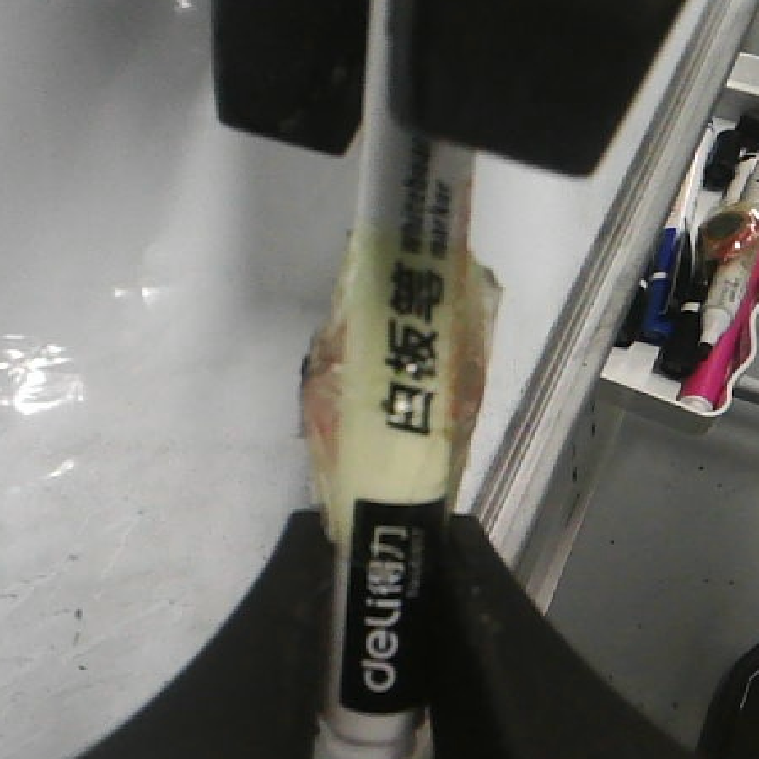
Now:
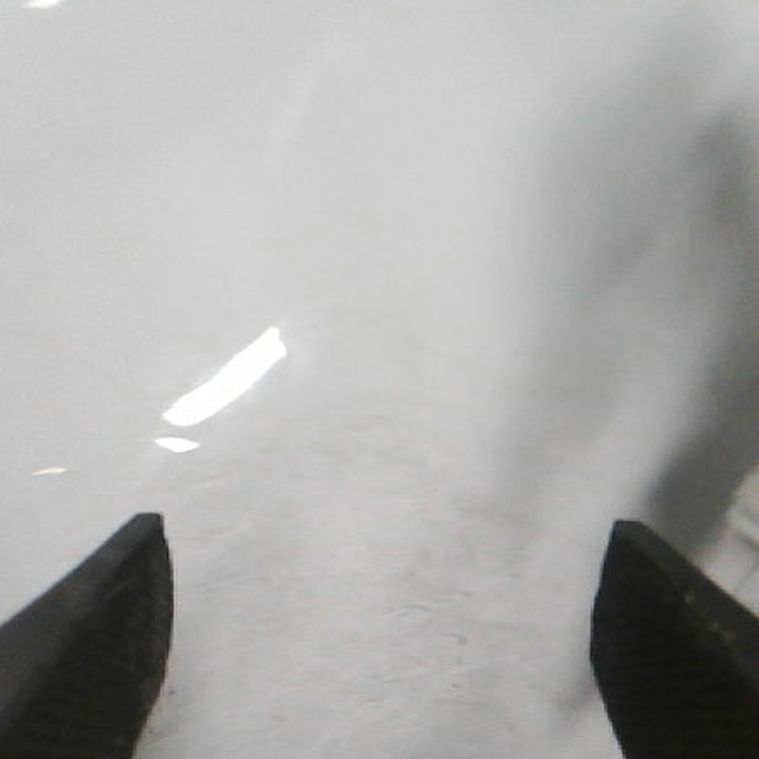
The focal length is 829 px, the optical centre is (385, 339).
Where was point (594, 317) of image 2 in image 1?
[170, 179]
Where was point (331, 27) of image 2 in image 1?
out of view
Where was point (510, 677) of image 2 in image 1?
[144, 644]
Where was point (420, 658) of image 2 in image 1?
[4, 668]
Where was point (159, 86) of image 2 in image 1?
out of view
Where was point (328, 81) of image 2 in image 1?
out of view
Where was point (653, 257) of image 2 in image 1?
hidden
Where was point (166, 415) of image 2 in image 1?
out of view
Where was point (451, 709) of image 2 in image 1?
[65, 710]
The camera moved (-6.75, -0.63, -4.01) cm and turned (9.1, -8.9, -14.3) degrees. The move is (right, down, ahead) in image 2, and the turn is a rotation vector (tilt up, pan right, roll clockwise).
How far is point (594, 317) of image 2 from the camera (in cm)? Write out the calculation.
In image 1: (170, 179)
Lens distortion: small
Corrected for the turn = (170, 179) rotated by (-9.1, 8.9, 14.3) degrees = (333, 284)
Disparity in x = 333 - 594 = -261 px
Pixels from centre = 333 - 385 = -52 px
Depth = (focal length * move right - pixels from centre * move ahead) / disparity = (829 * (-6.75) - (-52) * (-4.01)) / (-261) = (-5595.75 - 208.52) / (-261) = -5804.27 / (-261) = 22.2 cm
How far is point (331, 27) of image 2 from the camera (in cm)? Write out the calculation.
In image 1: out of view, so can't triangulate
Depth by eye ~ 19.8 cm
